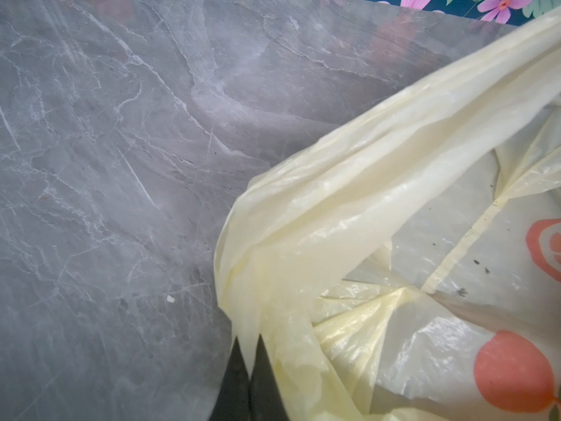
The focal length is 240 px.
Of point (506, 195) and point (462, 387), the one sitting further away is point (506, 195).
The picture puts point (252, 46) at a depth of 10.6 in.
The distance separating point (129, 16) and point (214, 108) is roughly 6.7 in.
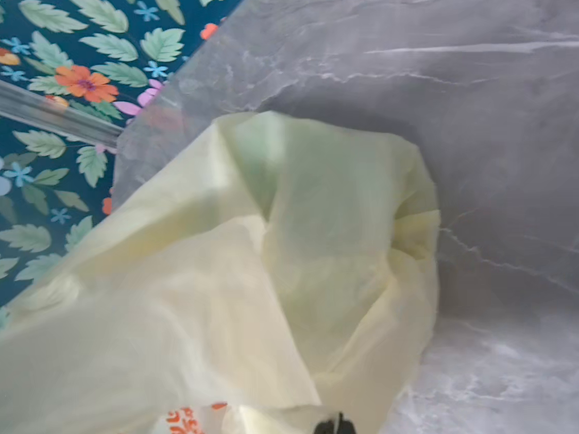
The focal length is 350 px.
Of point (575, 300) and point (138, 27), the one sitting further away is point (138, 27).
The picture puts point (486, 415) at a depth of 6.4 in.
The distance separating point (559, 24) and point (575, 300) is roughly 5.4 in.
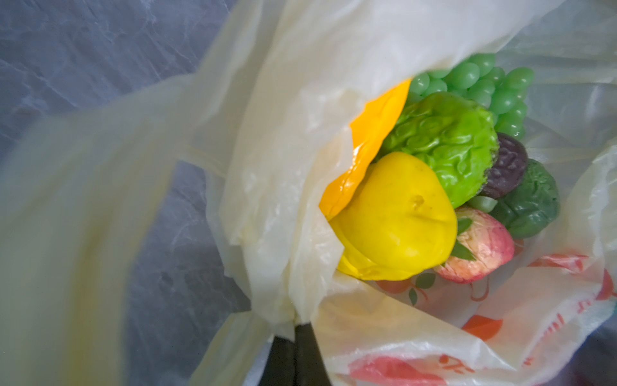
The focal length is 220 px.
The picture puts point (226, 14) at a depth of 6.4 in.
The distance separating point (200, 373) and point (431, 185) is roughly 5.6 in.
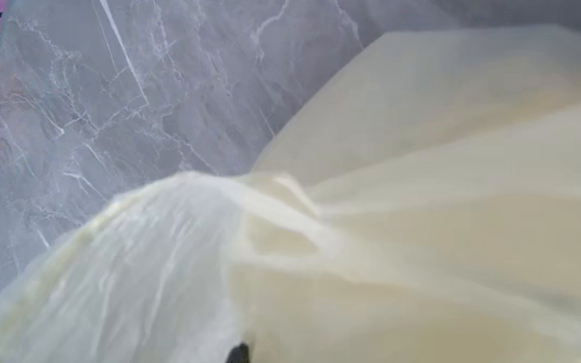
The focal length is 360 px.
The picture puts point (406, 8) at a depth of 8.2 in.
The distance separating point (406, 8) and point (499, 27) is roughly 2.0 in.
